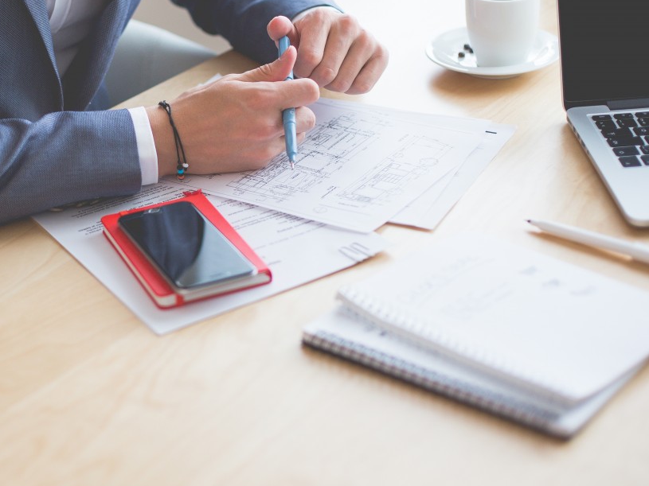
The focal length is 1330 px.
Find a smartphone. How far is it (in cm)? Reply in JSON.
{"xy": [186, 247], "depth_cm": 100.3}
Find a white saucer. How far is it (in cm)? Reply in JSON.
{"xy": [467, 63], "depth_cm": 130.0}
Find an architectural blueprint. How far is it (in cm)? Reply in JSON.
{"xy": [349, 167], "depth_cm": 112.7}
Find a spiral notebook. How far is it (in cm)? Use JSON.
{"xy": [449, 373], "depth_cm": 88.2}
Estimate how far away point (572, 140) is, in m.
1.140
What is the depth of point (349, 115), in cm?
122.5
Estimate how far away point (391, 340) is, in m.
0.913
